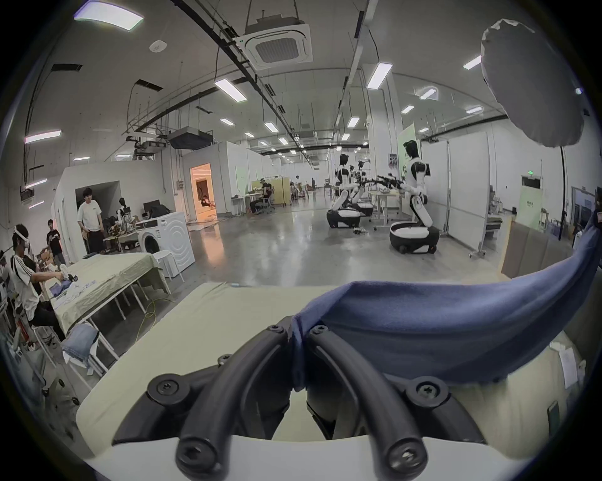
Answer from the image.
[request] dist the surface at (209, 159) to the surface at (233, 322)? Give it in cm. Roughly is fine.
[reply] 734 cm
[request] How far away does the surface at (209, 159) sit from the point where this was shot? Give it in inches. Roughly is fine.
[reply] 239 in
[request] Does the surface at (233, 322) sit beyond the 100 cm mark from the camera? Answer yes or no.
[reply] no
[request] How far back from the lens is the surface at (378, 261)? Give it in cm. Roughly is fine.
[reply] 211 cm
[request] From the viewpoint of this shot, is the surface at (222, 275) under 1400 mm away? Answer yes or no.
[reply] no
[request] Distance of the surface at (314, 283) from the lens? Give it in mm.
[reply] 1829 mm
